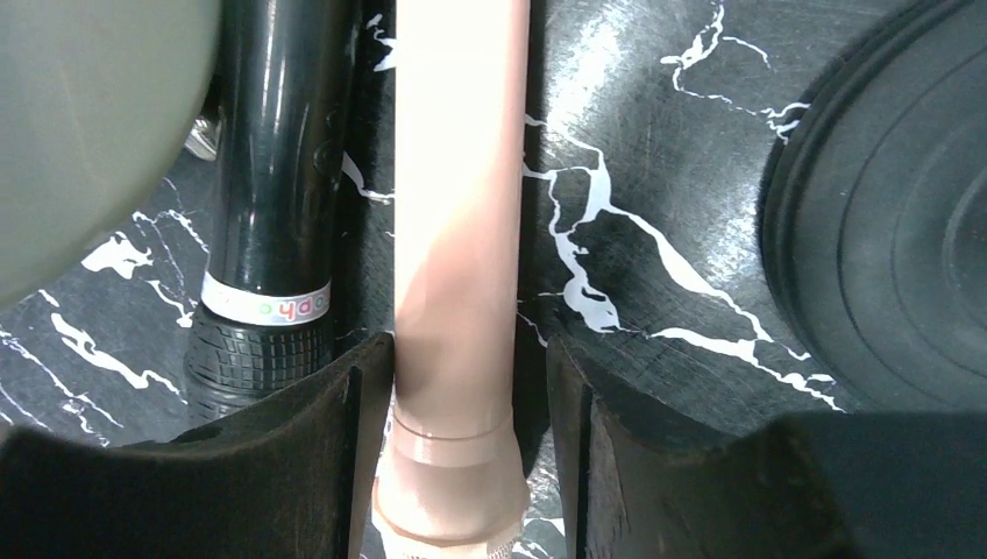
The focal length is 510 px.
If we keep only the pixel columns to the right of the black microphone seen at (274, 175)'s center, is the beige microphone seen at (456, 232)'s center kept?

yes

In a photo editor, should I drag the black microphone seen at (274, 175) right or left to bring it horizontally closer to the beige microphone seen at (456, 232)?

right

